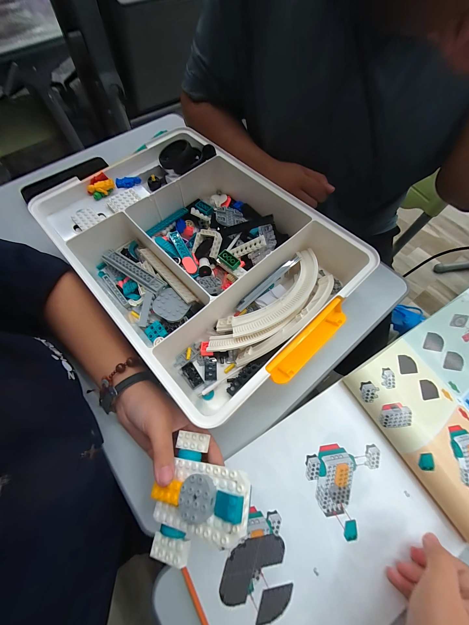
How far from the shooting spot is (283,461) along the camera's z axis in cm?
27.1

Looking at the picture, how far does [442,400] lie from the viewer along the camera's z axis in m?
0.285

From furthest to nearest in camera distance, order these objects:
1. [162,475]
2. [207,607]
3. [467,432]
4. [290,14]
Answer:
1. [290,14]
2. [467,432]
3. [207,607]
4. [162,475]

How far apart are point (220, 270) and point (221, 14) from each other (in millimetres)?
406

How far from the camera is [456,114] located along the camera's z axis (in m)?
0.324

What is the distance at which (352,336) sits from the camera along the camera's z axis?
34.1 cm

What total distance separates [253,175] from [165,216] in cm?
16.1

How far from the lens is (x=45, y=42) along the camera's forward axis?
2.872 feet

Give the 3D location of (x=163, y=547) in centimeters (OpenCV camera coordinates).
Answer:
(-6.0, 19.7, 19.6)

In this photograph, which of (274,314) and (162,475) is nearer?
(162,475)

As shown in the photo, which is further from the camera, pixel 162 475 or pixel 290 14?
pixel 290 14

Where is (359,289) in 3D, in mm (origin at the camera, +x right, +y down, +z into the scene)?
(192, -36, 357)

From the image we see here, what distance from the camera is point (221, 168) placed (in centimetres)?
39.0

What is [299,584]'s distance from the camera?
0.751 feet

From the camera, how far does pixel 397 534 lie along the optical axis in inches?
9.48

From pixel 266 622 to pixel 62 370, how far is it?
0.313m

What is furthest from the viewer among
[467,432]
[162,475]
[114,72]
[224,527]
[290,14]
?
[114,72]

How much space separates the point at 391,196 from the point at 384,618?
59.9 centimetres

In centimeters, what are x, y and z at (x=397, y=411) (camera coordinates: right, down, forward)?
(18.5, 11.3, 26.5)

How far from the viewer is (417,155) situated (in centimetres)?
38.1

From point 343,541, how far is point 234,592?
4.72 inches

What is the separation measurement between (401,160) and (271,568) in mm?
593

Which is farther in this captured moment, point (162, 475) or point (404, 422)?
point (404, 422)
